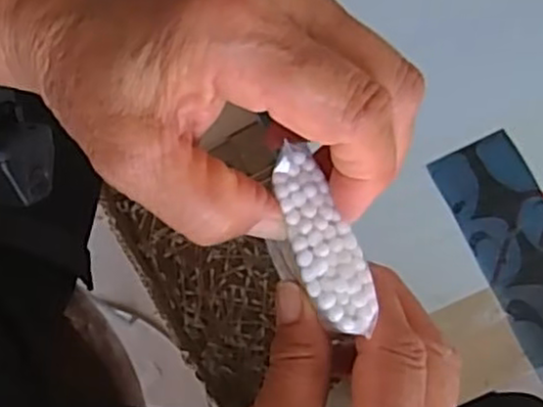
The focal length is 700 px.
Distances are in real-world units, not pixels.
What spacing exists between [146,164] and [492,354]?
0.306 meters

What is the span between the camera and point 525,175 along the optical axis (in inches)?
18.27

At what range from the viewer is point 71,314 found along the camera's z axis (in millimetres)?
460

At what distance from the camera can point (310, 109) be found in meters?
0.181

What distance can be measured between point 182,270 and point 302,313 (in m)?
0.652

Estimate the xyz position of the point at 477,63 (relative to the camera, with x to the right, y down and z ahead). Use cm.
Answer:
(13.9, -9.4, 48.2)

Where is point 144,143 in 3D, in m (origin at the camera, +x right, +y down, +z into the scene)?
(-0.034, -0.016, 0.191)

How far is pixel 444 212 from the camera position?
0.454 metres

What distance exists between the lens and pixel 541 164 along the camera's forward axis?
1.525 ft

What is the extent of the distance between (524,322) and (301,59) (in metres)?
0.316

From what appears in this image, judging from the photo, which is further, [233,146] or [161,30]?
[233,146]

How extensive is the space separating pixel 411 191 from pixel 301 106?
0.959ft

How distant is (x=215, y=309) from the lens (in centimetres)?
86.6

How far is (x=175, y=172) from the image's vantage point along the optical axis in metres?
0.195

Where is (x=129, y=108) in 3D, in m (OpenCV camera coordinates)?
(-0.038, -0.026, 0.192)

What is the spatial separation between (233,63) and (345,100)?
3.0 centimetres

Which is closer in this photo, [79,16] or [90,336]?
[79,16]

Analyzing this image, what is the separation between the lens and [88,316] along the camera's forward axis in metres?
0.465

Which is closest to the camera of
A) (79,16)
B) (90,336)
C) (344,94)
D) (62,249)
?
(344,94)

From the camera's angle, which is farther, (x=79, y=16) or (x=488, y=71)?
(x=488, y=71)

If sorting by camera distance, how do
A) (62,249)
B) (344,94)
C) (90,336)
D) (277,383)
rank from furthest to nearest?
(90,336)
(62,249)
(277,383)
(344,94)

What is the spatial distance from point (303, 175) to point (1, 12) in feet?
0.340

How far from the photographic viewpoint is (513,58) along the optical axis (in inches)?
19.01
